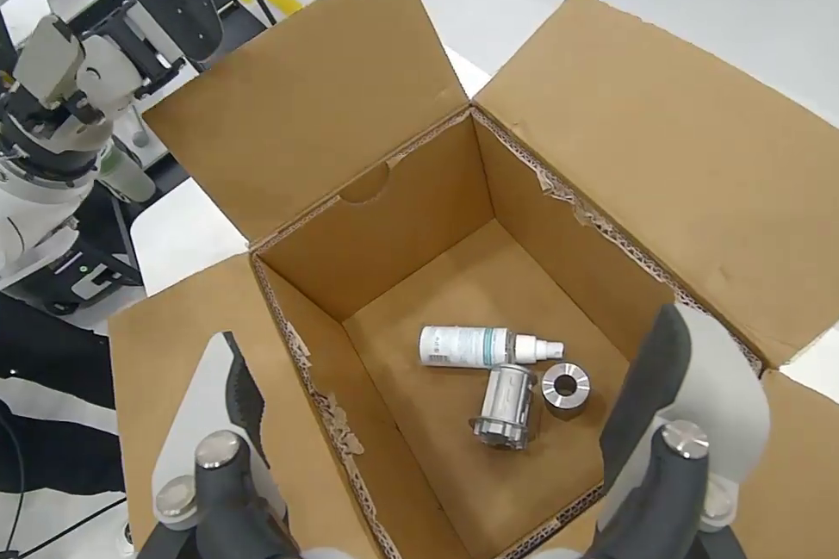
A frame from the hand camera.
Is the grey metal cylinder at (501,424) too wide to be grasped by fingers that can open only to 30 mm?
yes
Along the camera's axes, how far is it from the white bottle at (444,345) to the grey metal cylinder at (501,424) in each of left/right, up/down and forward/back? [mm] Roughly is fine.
right 49; down 58; back 50
